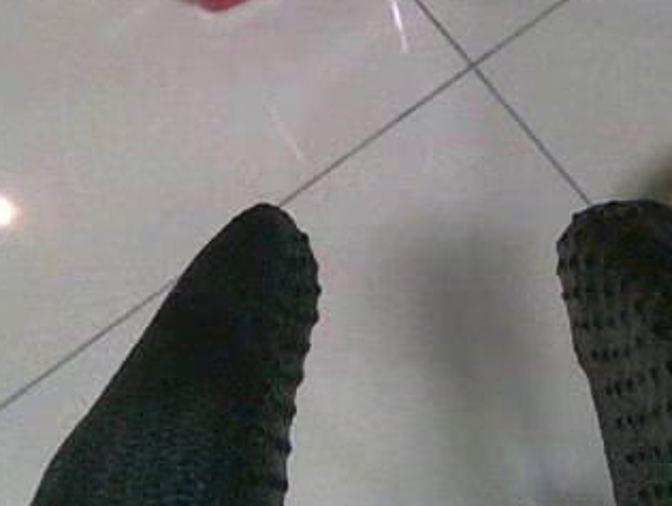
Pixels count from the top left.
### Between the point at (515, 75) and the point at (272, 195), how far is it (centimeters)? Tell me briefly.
Approximately 22.0 centimetres.

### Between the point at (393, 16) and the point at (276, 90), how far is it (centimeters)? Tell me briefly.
Approximately 11.7 centimetres.

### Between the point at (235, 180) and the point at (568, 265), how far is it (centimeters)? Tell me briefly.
Approximately 62.3 centimetres.

